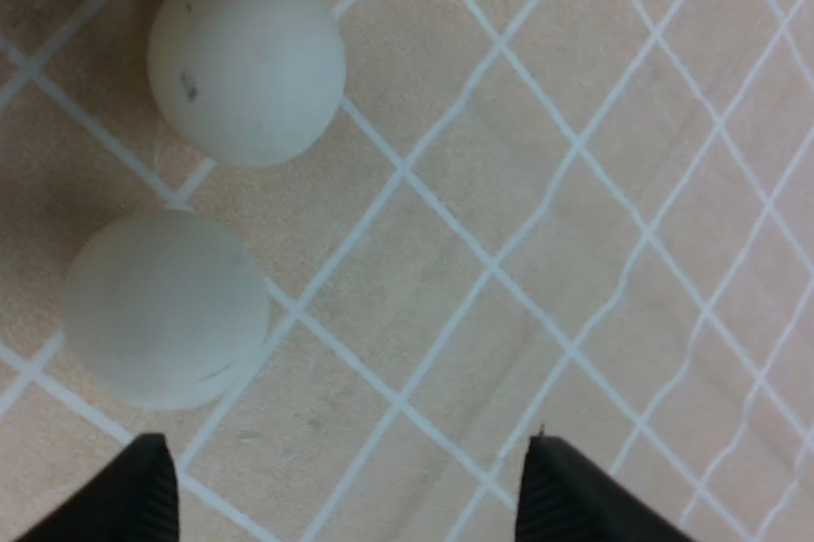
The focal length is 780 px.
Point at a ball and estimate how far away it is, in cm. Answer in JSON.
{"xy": [246, 46], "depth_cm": 14.0}
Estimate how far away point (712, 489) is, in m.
0.251
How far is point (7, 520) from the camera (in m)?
0.156
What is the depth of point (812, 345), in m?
0.275
